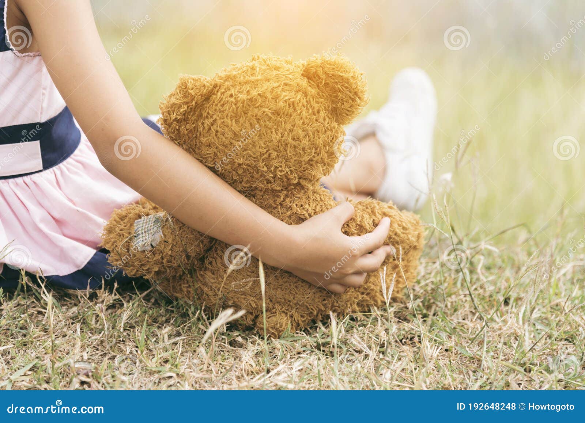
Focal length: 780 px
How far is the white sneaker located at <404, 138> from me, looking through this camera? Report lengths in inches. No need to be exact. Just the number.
43
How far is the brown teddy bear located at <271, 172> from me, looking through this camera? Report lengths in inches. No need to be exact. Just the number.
28
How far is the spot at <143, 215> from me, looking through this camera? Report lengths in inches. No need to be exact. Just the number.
30
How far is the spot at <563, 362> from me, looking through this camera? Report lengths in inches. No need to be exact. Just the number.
30
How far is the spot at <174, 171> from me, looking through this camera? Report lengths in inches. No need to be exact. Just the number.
27
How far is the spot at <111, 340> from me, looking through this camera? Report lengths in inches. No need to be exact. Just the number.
30
